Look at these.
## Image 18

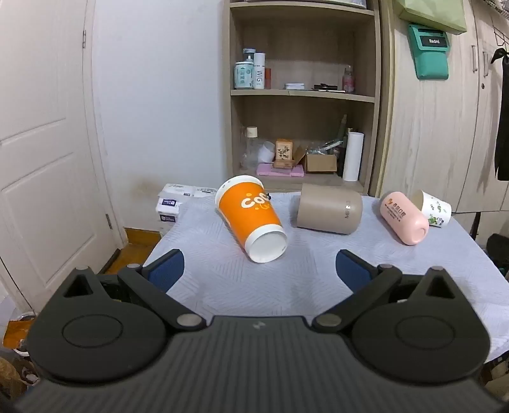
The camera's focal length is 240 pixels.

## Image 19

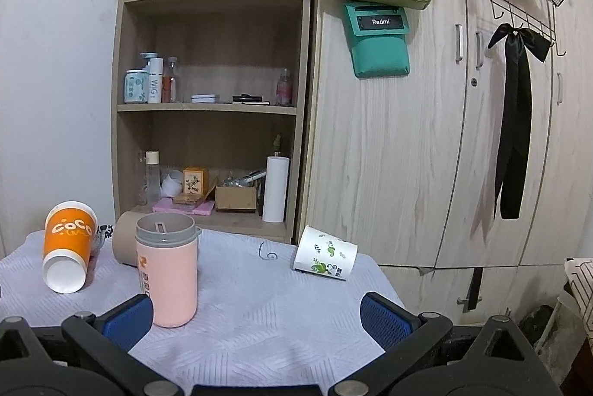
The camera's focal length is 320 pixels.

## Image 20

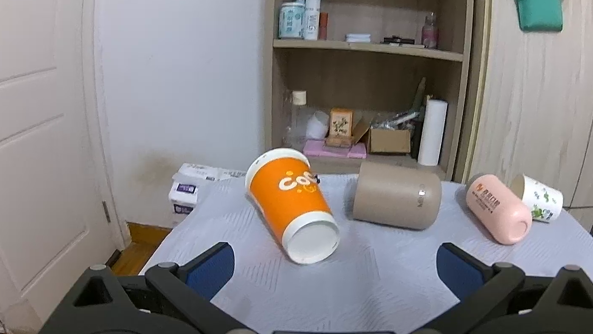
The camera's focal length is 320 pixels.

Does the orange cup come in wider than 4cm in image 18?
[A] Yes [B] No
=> A
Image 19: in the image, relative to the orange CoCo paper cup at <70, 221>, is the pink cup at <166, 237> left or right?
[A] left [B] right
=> B
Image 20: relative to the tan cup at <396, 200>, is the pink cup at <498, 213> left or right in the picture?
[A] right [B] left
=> A
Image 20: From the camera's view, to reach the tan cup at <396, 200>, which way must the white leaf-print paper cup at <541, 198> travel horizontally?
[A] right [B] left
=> B
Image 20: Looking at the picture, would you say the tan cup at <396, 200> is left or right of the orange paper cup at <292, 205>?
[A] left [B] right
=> B
